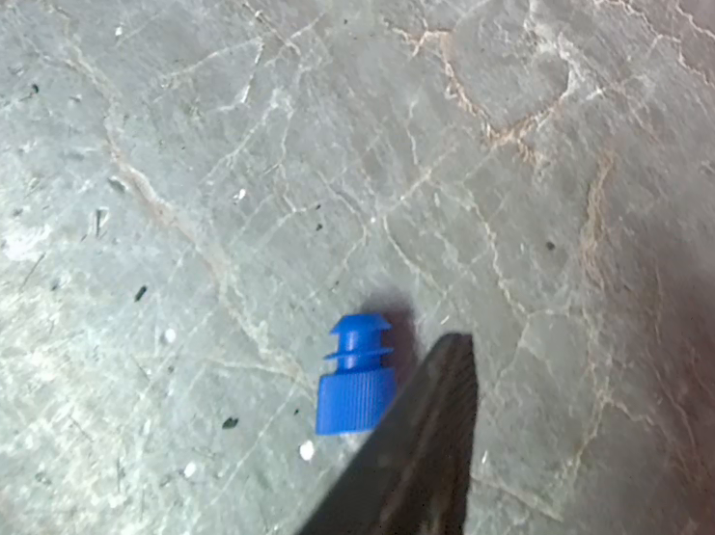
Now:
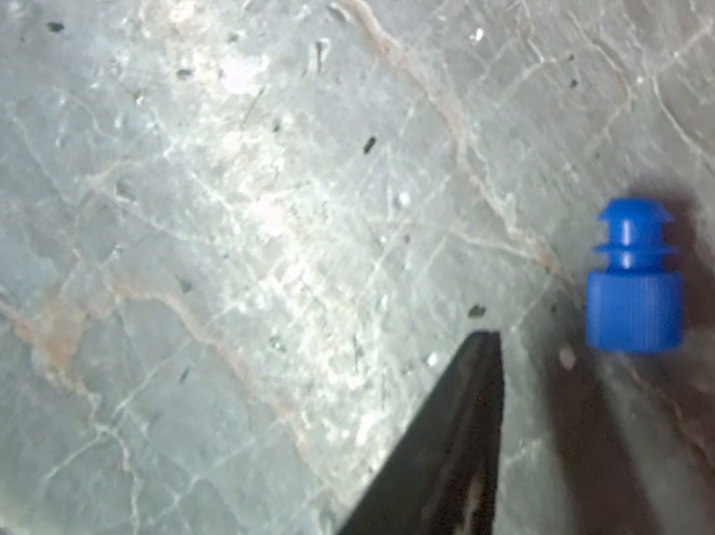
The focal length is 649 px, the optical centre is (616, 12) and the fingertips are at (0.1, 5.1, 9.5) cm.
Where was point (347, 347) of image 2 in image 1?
[111, 471]
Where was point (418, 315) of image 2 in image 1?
[177, 434]
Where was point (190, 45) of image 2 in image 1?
out of view
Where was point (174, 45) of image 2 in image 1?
out of view
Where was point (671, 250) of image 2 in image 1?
[386, 350]
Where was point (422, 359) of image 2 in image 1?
[179, 471]
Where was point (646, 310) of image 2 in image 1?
[362, 401]
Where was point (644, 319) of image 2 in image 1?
[361, 408]
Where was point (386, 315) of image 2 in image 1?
[148, 438]
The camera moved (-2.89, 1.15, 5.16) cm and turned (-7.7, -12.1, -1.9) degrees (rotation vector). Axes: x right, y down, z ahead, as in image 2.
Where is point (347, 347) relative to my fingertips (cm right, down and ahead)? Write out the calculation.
Match in image 1: (111, 471)
Lens distortion: small, but non-square pixels can throw off triangulation
Depth by eye ≈ 11.0 cm
Right of the camera ≈ -4.6 cm
Down from the camera ≈ 5.3 cm
From the fingertips = (right, down, depth) - fingertips = (-4.6, 5.3, 11.0) - (0.1, 5.1, 9.5) = (-4.7, 0.2, 1.5) cm
Would the fingertips close on that exact spot? maybe
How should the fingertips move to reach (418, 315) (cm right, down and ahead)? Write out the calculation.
Match in image 1: (177, 434)
Lens distortion: small
Without the rotation = (177, 434) rotated by (7.7, 12.1, 1.9) degrees = (366, 274)
Shift in x = 366 - 418 = -52 px
Pixels from centre = 366 - 616 = -250 px
Depth = (focal length × move right - pixels from centre × move ahead) / shift = (649 × (-2.89) - (-250) × 5.16) / (-52) = (-1875.61 - (-1290)) / (-52) = -585.61 / (-52) = 11.3 cm
Right of the camera ≈ -3.4 cm
Down from the camera ≈ 4.9 cm
From the fingertips = (right, down, depth) - fingertips = (-3.4, 4.9, 11.3) - (0.1, 5.1, 9.5) = (-3.5, -0.2, 1.8) cm
Would the fingertips close on that exact spot? no
